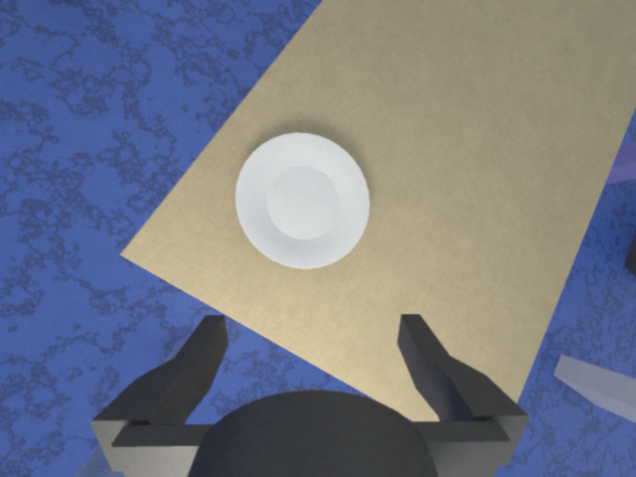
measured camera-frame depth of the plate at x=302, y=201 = 40.1 cm
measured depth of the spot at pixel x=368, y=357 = 42.1 cm
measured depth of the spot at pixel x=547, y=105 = 56.1 cm
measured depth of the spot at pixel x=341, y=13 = 44.0 cm
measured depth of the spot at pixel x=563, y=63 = 58.3 cm
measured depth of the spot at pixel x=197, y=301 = 117.8 cm
